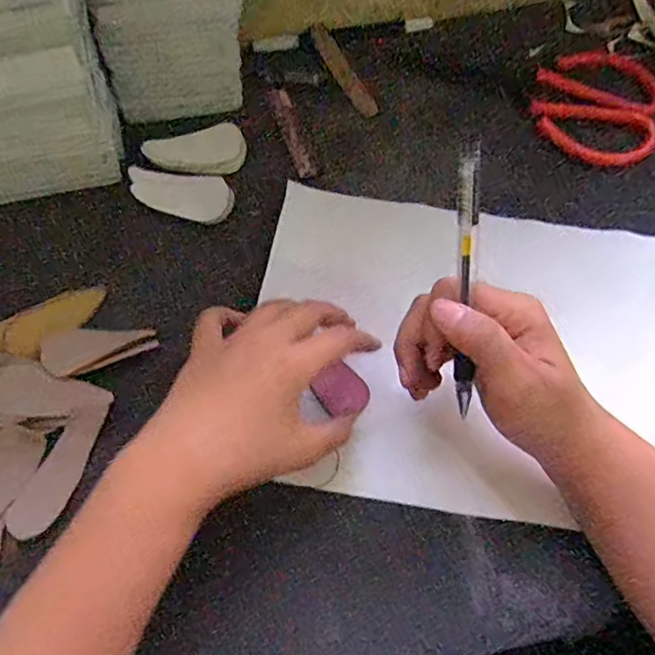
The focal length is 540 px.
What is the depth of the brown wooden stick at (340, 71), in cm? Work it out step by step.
Opposite edges: (312, 26), (372, 117)
True size ≈ 8.6 cm
Size in pixels = √((372 − 312)² + (117 − 26)²) = 109 px
Depth = focal length × true size ÷ size in pixels = 540 × 8.6 ÷ 109 = 42.6 cm
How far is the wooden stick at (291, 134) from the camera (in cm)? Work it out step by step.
Opposite edges: (275, 88), (308, 180)
True size ≈ 7.5 cm
Size in pixels = √((308 − 275)² + (180 − 88)²) = 98 px
Depth = focal length × true size ÷ size in pixels = 540 × 7.5 ÷ 98 = 41.3 cm
